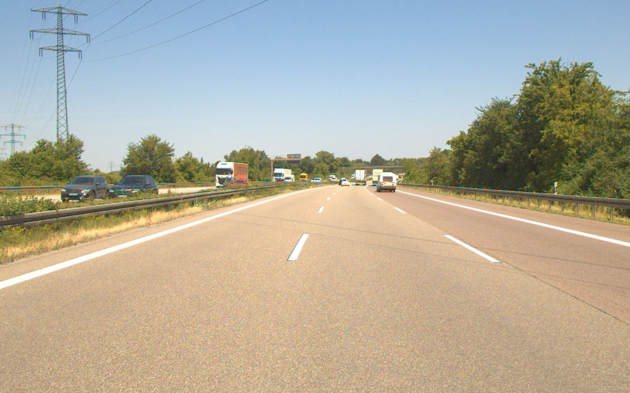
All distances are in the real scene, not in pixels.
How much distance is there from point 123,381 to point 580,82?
45444 millimetres

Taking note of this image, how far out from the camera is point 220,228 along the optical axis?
20.1 m

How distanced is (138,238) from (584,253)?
10.3 meters

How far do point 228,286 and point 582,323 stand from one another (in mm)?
4758

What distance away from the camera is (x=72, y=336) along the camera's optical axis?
6707 millimetres

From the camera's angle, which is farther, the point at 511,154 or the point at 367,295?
the point at 511,154

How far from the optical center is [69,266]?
1188cm

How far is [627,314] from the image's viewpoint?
7627 millimetres

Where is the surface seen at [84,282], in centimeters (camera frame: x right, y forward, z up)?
(-328, 1009, -117)

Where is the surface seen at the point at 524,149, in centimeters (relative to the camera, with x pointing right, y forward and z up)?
(1682, 5516, 359)

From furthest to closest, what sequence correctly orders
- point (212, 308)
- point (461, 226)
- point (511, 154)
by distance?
point (511, 154)
point (461, 226)
point (212, 308)

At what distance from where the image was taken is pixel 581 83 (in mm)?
45424

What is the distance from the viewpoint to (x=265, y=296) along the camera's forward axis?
8875 millimetres

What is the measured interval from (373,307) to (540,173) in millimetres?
44338

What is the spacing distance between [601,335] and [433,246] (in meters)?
8.61

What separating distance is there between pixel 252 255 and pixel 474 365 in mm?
8215

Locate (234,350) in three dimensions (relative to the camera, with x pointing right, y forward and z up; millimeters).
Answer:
(-693, 6113, -1276)

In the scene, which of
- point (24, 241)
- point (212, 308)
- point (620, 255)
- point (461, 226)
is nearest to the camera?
point (212, 308)

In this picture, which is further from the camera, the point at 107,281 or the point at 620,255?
the point at 620,255

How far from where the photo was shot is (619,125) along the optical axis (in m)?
40.2

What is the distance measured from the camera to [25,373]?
217 inches

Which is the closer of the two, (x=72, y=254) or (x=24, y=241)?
(x=72, y=254)

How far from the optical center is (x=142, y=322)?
24.3ft
